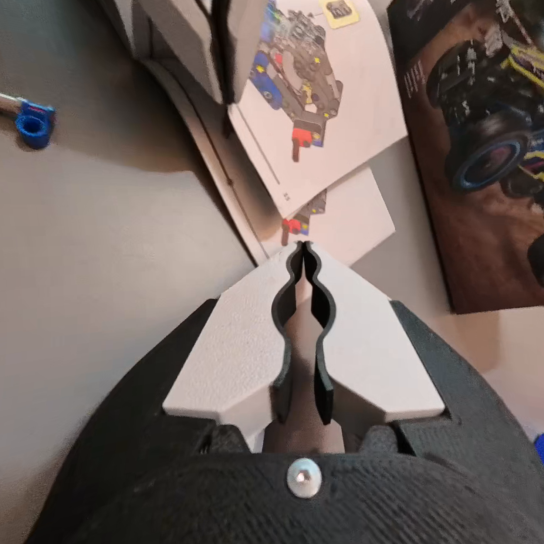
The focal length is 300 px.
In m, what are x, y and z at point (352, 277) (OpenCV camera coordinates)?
(0.030, 0.002, 0.103)

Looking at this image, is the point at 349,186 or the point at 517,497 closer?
the point at 517,497

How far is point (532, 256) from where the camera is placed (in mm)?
151

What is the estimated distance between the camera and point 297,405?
139 mm

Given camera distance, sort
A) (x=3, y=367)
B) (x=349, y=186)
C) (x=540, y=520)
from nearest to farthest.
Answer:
1. (x=540, y=520)
2. (x=3, y=367)
3. (x=349, y=186)

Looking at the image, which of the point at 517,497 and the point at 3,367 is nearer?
the point at 517,497

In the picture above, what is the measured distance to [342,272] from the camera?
0.347 ft

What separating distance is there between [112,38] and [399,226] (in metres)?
0.182

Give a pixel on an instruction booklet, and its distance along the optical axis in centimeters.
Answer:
[355, 100], 15.5 centimeters

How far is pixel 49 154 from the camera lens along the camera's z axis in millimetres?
120

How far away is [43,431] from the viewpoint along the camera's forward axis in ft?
0.337

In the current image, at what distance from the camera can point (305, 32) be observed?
0.143m

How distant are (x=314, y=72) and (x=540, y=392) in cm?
30.2

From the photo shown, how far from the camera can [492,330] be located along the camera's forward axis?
218mm

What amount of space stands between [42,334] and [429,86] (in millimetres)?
259

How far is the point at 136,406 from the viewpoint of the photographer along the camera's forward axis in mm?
68

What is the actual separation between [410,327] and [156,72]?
148 mm

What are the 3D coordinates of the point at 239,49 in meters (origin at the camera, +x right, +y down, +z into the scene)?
(-0.009, -0.072, 0.098)
